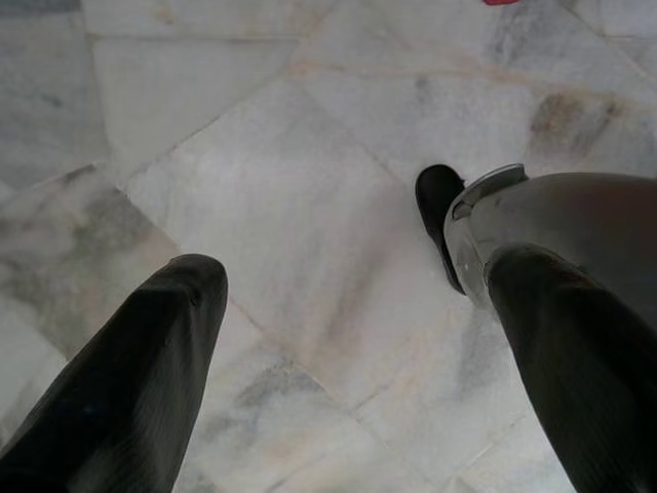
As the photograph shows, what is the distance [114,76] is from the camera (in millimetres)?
657

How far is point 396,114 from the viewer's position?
607 millimetres

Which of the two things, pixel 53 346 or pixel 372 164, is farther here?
pixel 53 346

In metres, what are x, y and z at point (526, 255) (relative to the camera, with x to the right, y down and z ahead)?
(0.044, 0.002, 0.095)

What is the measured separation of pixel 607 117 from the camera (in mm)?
579

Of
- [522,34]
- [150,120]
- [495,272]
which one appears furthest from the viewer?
[150,120]

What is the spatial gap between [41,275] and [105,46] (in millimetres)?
401

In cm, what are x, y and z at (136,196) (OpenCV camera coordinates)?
(-31.8, -8.0, 67.6)

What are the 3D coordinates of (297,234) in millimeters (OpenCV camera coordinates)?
(-53, -18, 646)

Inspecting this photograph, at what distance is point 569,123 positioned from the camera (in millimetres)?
586

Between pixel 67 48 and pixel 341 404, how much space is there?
0.72 m

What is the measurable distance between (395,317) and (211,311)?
57.5cm

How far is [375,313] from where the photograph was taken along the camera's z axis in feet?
2.12

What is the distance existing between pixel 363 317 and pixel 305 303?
0.308ft

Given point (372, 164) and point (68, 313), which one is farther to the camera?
point (68, 313)

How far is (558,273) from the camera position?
0.08 metres

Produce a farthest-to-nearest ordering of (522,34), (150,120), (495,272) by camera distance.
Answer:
(150,120)
(522,34)
(495,272)

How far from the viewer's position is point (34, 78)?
0.68 metres

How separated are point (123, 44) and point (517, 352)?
0.75 meters

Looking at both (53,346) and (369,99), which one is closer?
(369,99)

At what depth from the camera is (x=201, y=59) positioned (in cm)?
63.3

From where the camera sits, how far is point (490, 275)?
0.10 m

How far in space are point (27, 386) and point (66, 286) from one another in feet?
0.72
